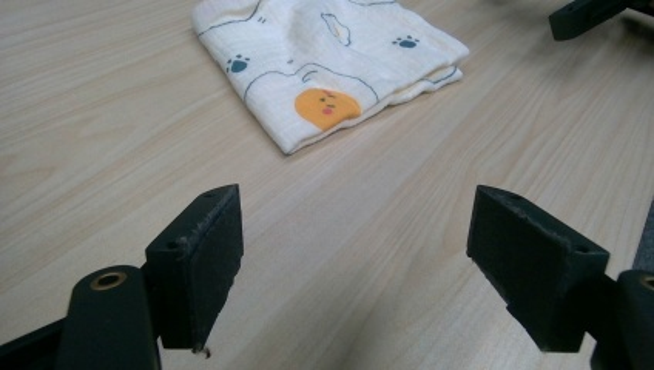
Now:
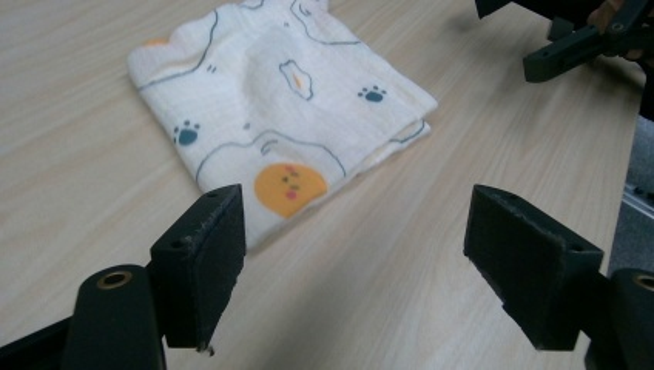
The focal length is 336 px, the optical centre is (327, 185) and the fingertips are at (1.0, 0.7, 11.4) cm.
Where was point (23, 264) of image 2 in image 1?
[100, 153]
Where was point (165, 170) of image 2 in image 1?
[218, 95]
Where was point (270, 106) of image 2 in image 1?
[312, 45]
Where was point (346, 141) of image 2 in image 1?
[380, 75]
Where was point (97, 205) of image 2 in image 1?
[160, 116]
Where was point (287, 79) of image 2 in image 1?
[328, 25]
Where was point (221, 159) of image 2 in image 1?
[267, 81]
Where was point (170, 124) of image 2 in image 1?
[224, 58]
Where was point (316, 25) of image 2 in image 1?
out of view
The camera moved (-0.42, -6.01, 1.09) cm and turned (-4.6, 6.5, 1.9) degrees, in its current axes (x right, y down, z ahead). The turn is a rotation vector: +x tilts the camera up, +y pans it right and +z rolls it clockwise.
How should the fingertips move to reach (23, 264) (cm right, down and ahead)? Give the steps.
In image 1: (100, 153)
Lens distortion: small
Without the rotation = (100, 153) rotated by (4.6, -6.5, -1.9) degrees = (35, 130)
Parallax in y = 130 - 264 = -134 px
Pixels from centre = 130 - 185 = -55 px
Depth = (focal length * move down - pixels from centre * move ahead) / parallax = (336 * (-6.01) - (-55) * 1.09) / (-134) = (-2019.36 - (-59.95)) / (-134) = -1959.41 / (-134) = 14.6 cm
Right of the camera = (x - centre x) * depth / focal length = (23 - 327) * 14.6 / 336 = -13.2 cm
Down from the camera = (y - centre y) * depth / focal length = (264 - 185) * 14.6 / 336 = 3.4 cm
From the fingertips = (right, down, depth) - fingertips = (-13.2, 3.4, 14.6) - (1.0, 0.7, 11.4) = (-14.2, 2.7, 3.2) cm
If I closed now, would that point be between the fingertips? no
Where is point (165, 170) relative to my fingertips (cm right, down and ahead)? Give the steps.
In image 1: (218, 95)
Lens distortion: small
Without the rotation = (218, 95) rotated by (4.6, -6.5, -1.9) degrees = (167, 65)
Parallax in y = 65 - 170 = -105 px
Pixels from centre = 65 - 185 = -120 px
Depth = (focal length * move down - pixels from centre * move ahead) / parallax = (336 * (-6.01) - (-120) * 1.09) / (-105) = (-2019.36 - (-130.8)) / (-105) = -1888.56 / (-105) = 18.0 cm
Right of the camera = (x - centre x) * depth / focal length = (165 - 327) * 18.0 / 336 = -8.7 cm
Down from the camera = (y - centre y) * depth / focal length = (170 - 185) * 18.0 / 336 = -0.8 cm
From the fingertips = (right, down, depth) - fingertips = (-8.7, -0.8, 18.0) - (1.0, 0.7, 11.4) = (-9.7, -1.5, 6.6) cm
If I closed now, would that point be between the fingertips? no
